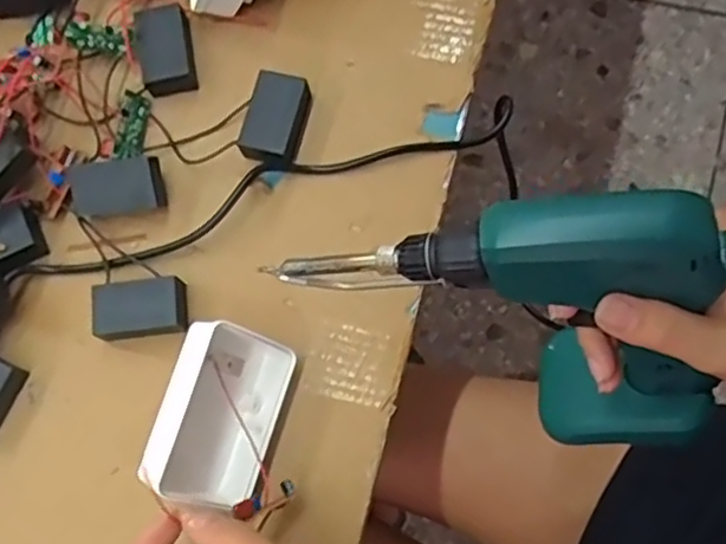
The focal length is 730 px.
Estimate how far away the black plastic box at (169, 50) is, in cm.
43.6
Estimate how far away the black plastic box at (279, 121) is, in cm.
42.5
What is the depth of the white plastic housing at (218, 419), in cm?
37.3
